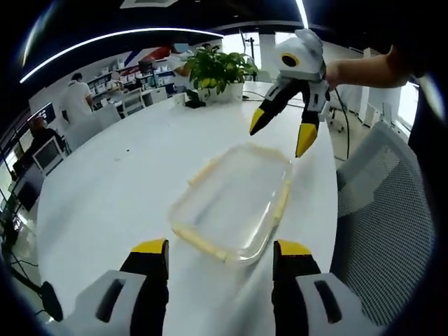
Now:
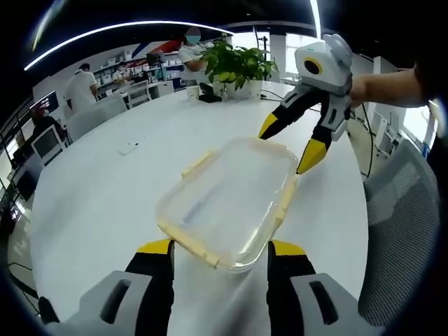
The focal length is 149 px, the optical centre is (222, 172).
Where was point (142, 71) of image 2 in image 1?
[135, 78]
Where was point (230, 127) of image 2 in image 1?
[208, 129]
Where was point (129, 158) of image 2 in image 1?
[123, 162]
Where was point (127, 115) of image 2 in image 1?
[122, 124]
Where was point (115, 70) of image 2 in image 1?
[109, 79]
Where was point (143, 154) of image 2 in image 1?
[133, 158]
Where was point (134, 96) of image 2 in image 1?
[128, 105]
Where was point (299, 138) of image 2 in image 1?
[271, 133]
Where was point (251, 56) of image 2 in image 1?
[230, 61]
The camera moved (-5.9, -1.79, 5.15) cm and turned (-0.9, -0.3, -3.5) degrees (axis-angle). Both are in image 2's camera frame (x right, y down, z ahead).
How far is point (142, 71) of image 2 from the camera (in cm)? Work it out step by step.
In image 1: (135, 78)
Lens distortion: too large to triangulate
Estimated depth: about 389.5 cm
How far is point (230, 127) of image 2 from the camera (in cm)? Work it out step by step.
In image 1: (208, 129)
Lens distortion: small
With the camera's turn undone = (208, 129) rotated by (0.9, 0.3, 3.5) degrees = (211, 126)
Shift in x = 211 - 230 = -19 px
Pixels from centre = 211 - 222 = -11 px
Depth = (focal length * move right - pixels from centre * move ahead) / shift = (149 * (-5.9) - (-11) * 5.15) / (-19) = (-879.1 - (-56.65)) / (-19) = -822.45 / (-19) = 43.3 cm
